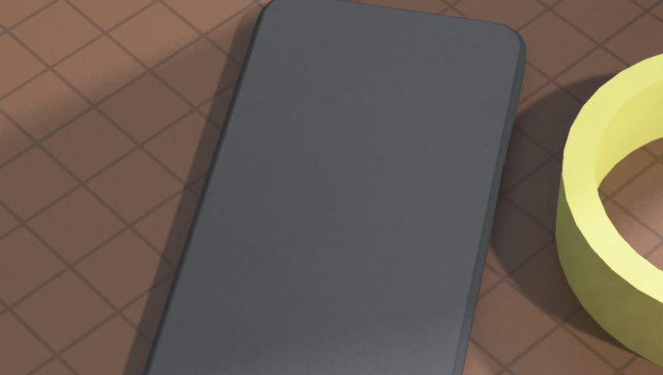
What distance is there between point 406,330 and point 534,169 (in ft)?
0.224

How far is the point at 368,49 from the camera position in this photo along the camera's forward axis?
578 millimetres

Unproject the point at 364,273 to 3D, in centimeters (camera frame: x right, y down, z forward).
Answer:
(0.8, 2.1, 52.8)

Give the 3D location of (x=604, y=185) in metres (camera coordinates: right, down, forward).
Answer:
(0.071, -0.001, 0.557)

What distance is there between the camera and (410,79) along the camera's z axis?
1.872 feet

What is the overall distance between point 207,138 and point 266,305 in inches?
2.54

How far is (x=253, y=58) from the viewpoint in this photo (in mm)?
576

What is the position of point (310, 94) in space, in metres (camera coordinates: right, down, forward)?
(-0.006, -0.025, 0.567)

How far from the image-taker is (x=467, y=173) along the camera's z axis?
54.9cm

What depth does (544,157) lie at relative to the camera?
22.18 inches

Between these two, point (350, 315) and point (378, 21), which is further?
point (378, 21)

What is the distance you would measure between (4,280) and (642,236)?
0.535 feet

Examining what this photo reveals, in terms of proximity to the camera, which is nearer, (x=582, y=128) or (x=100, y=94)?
(x=582, y=128)

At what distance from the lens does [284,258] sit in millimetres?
532

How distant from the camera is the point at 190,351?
514 mm

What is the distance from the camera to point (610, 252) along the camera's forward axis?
20.16 inches

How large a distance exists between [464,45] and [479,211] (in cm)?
5.8

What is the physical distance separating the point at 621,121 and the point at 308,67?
0.086 m

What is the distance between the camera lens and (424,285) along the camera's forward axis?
0.526m

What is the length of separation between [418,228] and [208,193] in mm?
55
